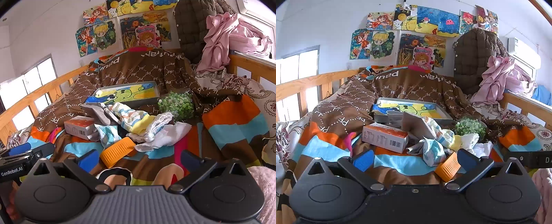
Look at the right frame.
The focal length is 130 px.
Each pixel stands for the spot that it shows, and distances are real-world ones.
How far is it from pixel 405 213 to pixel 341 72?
3.144 feet

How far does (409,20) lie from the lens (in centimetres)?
114.2

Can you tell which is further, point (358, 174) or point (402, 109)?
point (402, 109)

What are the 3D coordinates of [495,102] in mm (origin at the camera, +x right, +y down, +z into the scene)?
(512, -108, 704)

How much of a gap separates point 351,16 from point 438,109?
1.502m

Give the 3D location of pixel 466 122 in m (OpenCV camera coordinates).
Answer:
(0.222, 0.014, 0.529)

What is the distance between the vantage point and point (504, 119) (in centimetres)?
53.7

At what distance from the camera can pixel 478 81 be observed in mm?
943

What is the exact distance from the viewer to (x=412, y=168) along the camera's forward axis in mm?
299

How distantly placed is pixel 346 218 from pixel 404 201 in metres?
0.028

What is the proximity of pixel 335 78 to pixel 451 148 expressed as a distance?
0.783 m

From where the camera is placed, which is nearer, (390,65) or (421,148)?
(421,148)

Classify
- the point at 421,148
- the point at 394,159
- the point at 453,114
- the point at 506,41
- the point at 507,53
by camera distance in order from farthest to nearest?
1. the point at 506,41
2. the point at 507,53
3. the point at 453,114
4. the point at 421,148
5. the point at 394,159

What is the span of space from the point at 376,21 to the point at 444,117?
4.336 ft

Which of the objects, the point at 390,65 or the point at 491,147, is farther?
the point at 390,65

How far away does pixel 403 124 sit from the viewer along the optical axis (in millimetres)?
376

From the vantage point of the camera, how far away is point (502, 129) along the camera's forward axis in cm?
50.0

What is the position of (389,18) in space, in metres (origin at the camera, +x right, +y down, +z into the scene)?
(-0.295, -1.133, 1.110)

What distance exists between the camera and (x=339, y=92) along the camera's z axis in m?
0.694

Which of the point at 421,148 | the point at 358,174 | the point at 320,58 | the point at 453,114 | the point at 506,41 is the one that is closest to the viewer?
the point at 358,174

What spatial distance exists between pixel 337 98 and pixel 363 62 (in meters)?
0.929

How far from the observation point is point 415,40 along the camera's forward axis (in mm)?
1246

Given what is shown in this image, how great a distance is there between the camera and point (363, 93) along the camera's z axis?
667mm
